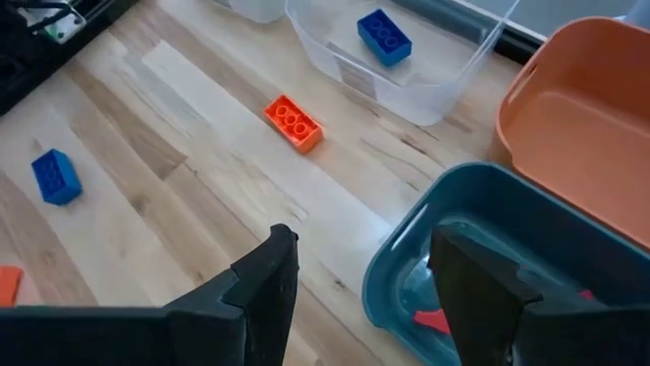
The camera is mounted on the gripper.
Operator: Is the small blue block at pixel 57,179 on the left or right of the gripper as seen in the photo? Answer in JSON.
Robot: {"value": "left"}
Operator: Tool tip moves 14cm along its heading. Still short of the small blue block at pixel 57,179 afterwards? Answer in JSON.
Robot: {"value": true}
